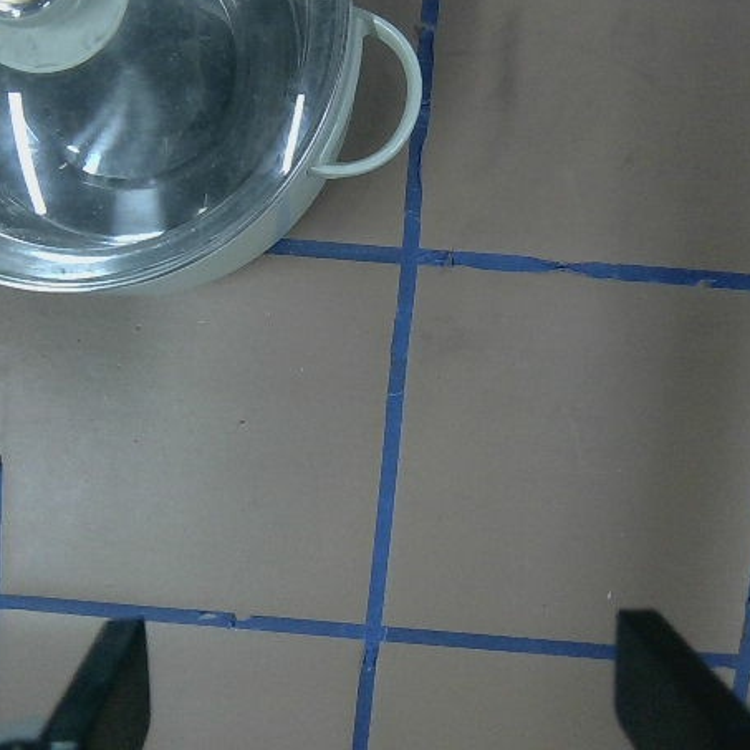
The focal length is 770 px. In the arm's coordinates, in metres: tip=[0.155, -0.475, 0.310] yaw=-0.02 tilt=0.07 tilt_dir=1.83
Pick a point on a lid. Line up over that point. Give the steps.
Lid: pixel (63, 121)
Spot straight below the gripper: (350, 421)
Gap right in the picture ≈ -0.142 m
Gap up in the picture ≈ 0.167 m
Picture right, in the arm's axes = (cos(yaw), sin(yaw)) = (cos(-0.02), sin(-0.02)) = (1.000, -0.020)
Picture up, in the arm's axes = (-sin(yaw), cos(yaw)) = (0.020, 1.000)
Move = gap right · picture right + gap up · picture up = -0.142 · (1.000, -0.020) + 0.167 · (0.020, 1.000) = (-0.139, 0.170) m
Goal = tip + move = (0.155, -0.475) + (-0.139, 0.170) = (0.016, -0.305) m
Distance to move = √((-0.139)² + 0.170²) = 0.220 m
Lined up before moving (within 0.02 m)? 0.220 ≥ 0.02, so no
